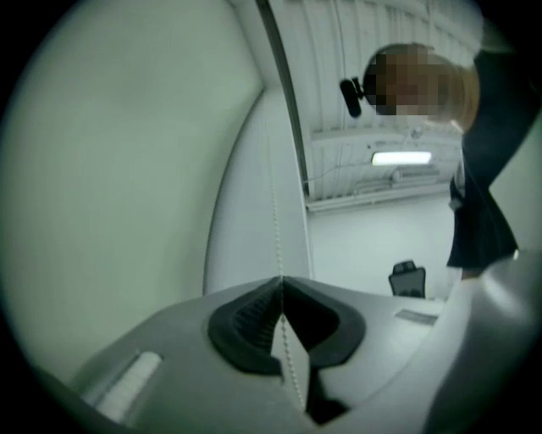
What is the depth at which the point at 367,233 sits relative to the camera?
2161 mm

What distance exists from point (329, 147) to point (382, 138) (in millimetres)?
720

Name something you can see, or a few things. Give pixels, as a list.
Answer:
- bead chain (274, 211)

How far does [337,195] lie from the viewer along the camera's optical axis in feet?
8.280

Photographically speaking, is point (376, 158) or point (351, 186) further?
point (351, 186)

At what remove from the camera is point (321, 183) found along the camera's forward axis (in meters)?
2.220

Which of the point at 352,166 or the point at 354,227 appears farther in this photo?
the point at 354,227

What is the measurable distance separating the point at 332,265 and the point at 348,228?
81.1 cm

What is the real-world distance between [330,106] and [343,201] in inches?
65.66

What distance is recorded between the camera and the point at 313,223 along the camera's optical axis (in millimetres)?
2490

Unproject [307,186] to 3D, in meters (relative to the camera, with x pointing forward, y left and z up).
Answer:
(2.234, -0.584, 0.513)

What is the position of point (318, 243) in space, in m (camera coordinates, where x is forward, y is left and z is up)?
(2.285, -0.795, -0.551)

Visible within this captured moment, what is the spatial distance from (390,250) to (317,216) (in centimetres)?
163.2

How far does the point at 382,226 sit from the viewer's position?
6.925 feet

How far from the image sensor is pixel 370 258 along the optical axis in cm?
197.8

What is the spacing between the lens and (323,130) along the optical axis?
135.3cm

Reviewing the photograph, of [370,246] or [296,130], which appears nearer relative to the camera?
[296,130]

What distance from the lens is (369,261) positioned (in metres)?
1.966
